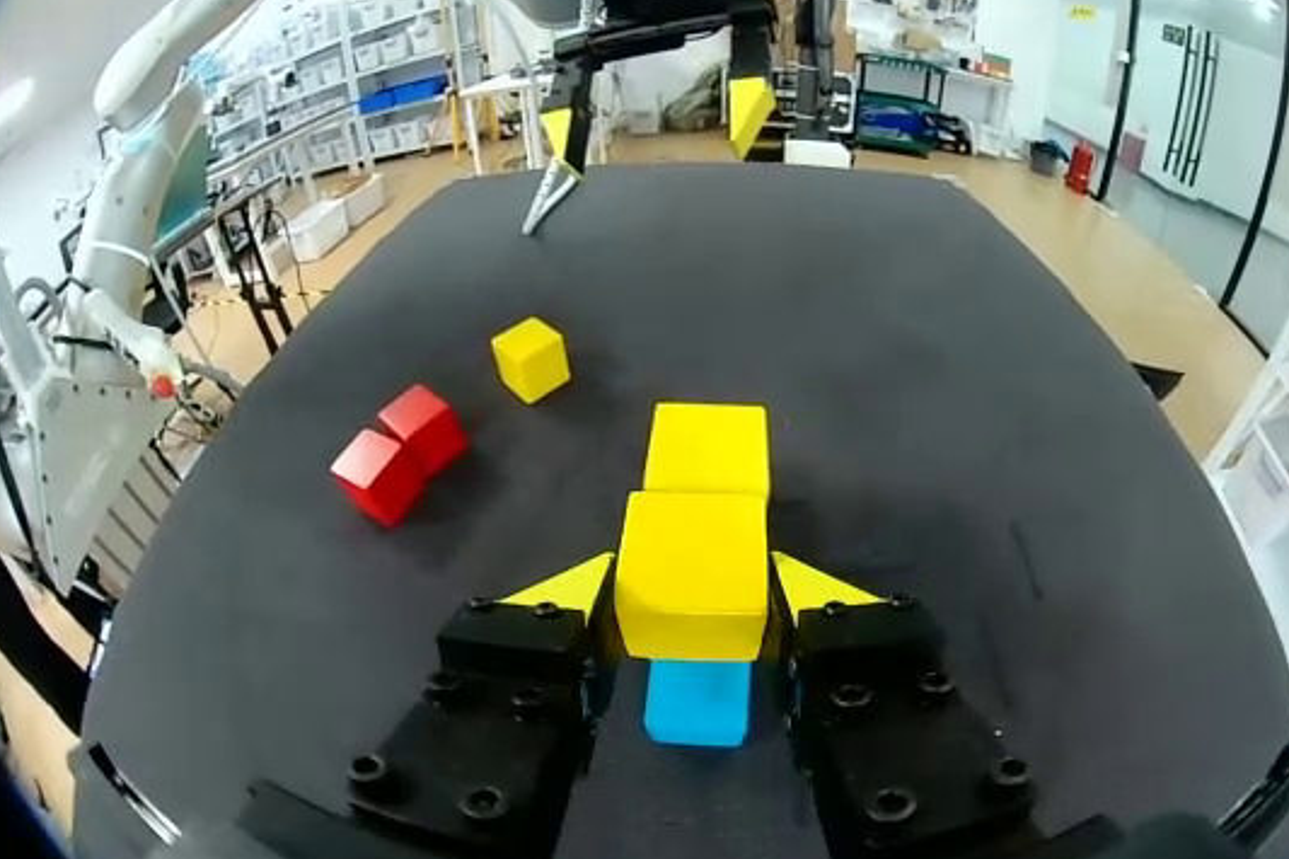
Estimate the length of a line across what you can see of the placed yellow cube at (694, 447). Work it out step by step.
Physical size ≈ 3.0 cm
Endpoints: (648, 445), (766, 452)
Size in the image = √((766 - 648)² + (452 - 445)²) = 118 px
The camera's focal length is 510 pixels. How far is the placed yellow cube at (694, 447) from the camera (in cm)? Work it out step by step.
Depth = focal length × physical size / size in the image = 510 × 3.0 / 118 = 13.0 cm
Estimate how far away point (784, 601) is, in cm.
8.8
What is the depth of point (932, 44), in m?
3.43
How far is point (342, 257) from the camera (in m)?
2.18
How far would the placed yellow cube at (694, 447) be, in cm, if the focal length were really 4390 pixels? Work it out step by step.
Depth = focal length × physical size / size in the image = 4390 × 3.0 / 118 = 111.6 cm
